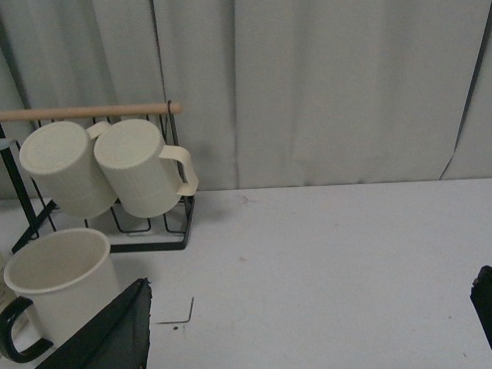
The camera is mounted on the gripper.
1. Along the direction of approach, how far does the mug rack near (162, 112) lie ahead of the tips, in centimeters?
39.4 centimeters.
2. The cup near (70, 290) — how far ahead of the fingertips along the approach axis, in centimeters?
18.4 centimeters.
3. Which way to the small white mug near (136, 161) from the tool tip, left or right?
Left.
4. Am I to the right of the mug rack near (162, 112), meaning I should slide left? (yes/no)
Yes.
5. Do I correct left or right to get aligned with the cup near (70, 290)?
Left.
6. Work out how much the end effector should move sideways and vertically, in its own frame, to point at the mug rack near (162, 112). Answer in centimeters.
Left 13.4 centimeters and down 9.0 centimeters.
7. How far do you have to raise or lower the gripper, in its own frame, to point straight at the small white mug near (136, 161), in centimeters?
Down 11.5 centimeters.
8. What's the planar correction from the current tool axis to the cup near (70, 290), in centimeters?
Left 18.2 centimeters and down 18.3 centimeters.
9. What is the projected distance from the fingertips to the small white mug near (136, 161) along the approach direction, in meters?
0.308 meters.
